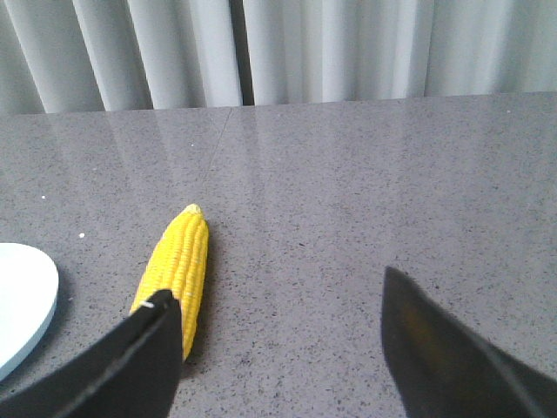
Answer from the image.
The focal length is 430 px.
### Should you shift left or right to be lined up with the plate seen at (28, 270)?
left

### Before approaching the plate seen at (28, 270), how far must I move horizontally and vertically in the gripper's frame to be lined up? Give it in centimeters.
left 23.4 centimeters and down 13.1 centimeters

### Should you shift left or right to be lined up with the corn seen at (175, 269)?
left

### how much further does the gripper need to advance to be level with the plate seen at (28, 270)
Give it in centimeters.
roughly 25.1 centimeters

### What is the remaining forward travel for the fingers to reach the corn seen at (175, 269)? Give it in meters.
roughly 0.195 meters

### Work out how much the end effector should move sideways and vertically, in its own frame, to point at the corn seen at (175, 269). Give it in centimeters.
left 8.3 centimeters and down 9.8 centimeters

